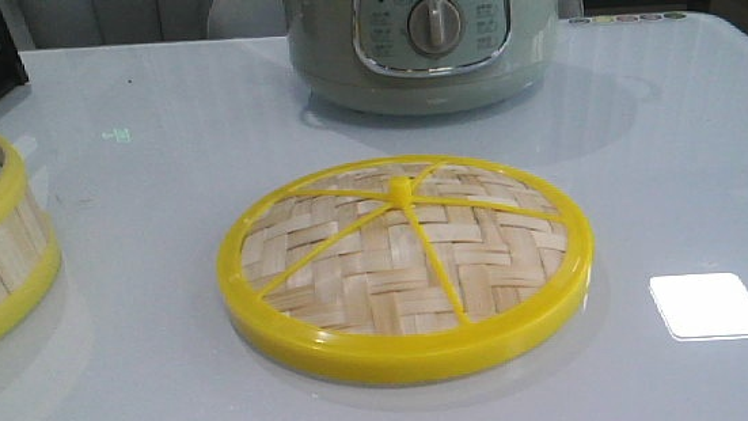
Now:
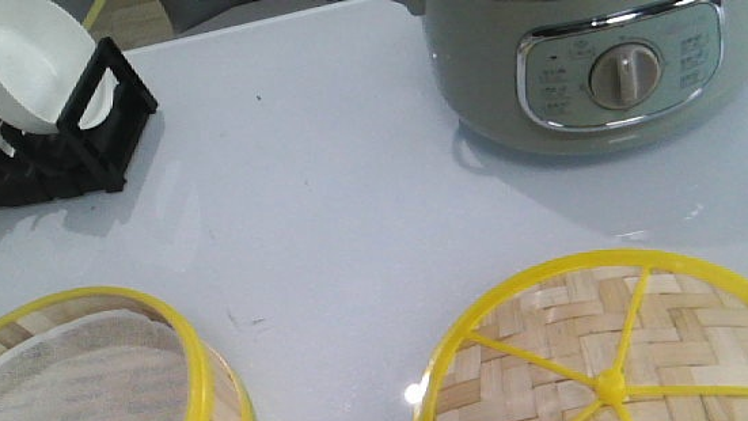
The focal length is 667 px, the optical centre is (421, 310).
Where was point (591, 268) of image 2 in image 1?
[400, 161]
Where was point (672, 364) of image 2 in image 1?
[453, 193]
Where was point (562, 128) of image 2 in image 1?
[387, 71]
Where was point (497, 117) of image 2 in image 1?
[336, 67]
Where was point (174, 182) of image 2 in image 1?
[28, 122]
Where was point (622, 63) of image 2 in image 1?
[432, 12]
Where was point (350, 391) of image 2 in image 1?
[167, 242]
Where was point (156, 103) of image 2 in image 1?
[27, 79]
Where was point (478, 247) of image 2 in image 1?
[309, 166]
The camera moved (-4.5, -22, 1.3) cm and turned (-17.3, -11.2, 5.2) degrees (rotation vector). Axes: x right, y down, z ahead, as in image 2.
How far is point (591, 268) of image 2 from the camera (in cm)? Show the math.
Same point in image 1: (400, 161)
Lens distortion: small
Corrected for the turn = (400, 161) rotated by (17.3, 11.2, -5.2) degrees = (512, -81)
Disparity in y = -81 - 268 = -349 px
Pixels from centre = -81 - 310 = -391 px
Depth = (focal length × move down - pixels from centre × move ahead) / disparity = (667 × (-22) - (-391) × 1.3) / (-349) = (-14674 - (-508.3)) / (-349) = -14165.7 / (-349) = 40.6 cm
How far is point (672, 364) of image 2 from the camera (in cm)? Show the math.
Same point in image 1: (453, 193)
Lens distortion: small
Corrected for the turn = (453, 193) rotated by (17.3, 11.2, -5.2) degrees = (576, -51)
Disparity in y = -51 - 364 = -415 px
Pixels from centre = -51 - 310 = -361 px
Depth = (focal length × move down - pixels from centre × move ahead) / disparity = (667 × (-22) - (-361) × 1.3) / (-415) = (-14674 - (-469.3)) / (-415) = -14204.7 / (-415) = 34.2 cm
